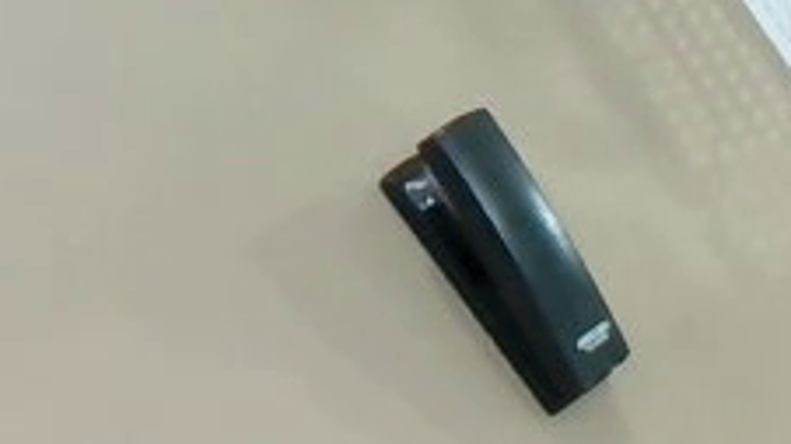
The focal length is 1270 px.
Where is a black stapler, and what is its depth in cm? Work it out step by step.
Location: (463, 190)
Endpoints: (427, 139), (604, 378)
Size in the image = sqrt((604 - 427)^2 + (378 - 139)^2) = 297 px
Actual size: about 11.2 cm
Distance = focal length * actual size / size in the image = 1270 * 11.2 / 297 = 47.9 cm
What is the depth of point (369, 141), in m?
0.532
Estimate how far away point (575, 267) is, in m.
0.470
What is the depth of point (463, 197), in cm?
47.2
